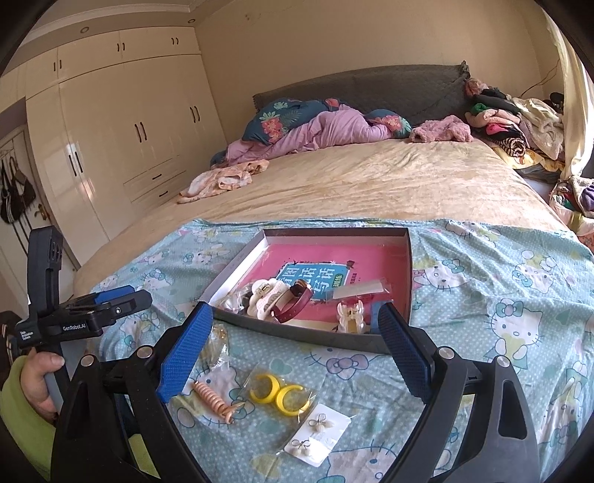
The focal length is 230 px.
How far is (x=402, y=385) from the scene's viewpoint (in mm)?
187

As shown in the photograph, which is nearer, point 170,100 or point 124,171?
point 124,171

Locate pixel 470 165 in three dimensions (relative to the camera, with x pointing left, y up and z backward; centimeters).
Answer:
(-70.3, 31.3, -67.1)

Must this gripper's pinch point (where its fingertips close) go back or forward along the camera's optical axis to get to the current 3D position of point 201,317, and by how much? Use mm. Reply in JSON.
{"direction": "back", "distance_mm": 29}

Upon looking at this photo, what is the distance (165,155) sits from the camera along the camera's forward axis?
2085 millimetres

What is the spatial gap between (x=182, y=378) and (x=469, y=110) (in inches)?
86.35

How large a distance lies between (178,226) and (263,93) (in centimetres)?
201.5

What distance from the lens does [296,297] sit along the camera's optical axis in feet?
1.13

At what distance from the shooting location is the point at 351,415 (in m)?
0.18

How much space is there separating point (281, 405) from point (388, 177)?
0.71m

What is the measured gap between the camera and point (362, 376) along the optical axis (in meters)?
0.21

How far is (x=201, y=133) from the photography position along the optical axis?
97.20 inches

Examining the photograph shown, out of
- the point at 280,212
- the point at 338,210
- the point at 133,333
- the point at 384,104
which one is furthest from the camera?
the point at 384,104

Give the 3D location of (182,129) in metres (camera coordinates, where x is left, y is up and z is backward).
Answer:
(1.329, 1.355, -2.205)

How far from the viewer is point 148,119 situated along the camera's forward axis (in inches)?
70.19

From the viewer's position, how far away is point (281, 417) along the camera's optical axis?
19.4 cm

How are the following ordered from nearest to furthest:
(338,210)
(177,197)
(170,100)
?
(338,210), (177,197), (170,100)

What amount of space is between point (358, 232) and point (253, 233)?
0.28 metres

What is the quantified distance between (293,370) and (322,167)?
0.93 m

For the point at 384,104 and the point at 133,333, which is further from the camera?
the point at 384,104

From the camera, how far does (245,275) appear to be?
17.00 inches

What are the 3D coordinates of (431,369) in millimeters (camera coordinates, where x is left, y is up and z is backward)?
(-48, -44, -61)

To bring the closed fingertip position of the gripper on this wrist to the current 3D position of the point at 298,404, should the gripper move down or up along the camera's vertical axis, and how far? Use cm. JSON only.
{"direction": "down", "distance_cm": 13.5}

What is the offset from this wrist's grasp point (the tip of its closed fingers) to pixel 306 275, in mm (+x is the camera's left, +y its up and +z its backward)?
(-17, -17, -252)

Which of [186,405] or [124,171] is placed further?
[124,171]

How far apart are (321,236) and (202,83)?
10.060 ft

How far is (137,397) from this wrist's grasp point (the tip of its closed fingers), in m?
0.10
